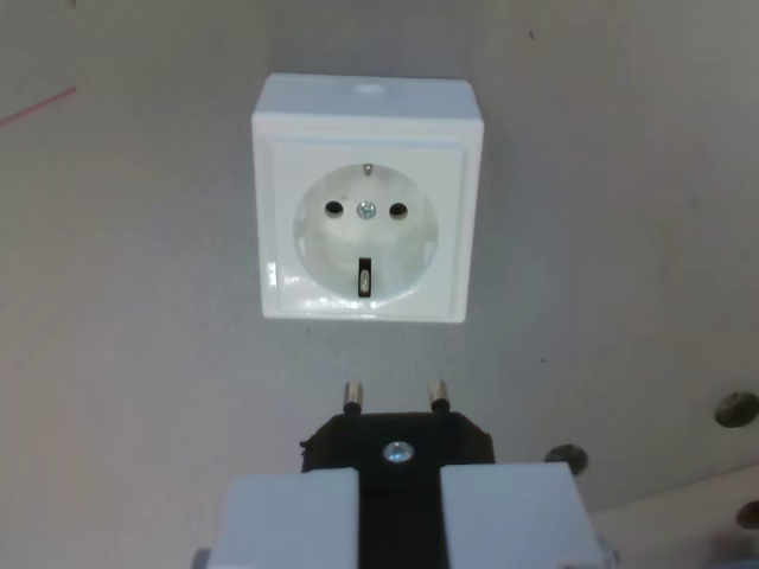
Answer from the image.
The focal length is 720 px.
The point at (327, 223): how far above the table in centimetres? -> It's 3.4 cm up.
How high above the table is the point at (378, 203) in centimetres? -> Its height is 3.4 cm.
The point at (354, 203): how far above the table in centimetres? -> It's 3.4 cm up.
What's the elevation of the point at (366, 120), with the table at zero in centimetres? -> It's 5.0 cm up.
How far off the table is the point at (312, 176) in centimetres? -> Its height is 5.1 cm.
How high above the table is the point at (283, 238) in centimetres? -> It's 5.0 cm up.
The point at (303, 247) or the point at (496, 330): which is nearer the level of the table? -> It's the point at (496, 330).
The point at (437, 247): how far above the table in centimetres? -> It's 5.0 cm up.
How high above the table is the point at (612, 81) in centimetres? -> It's 0.0 cm up.
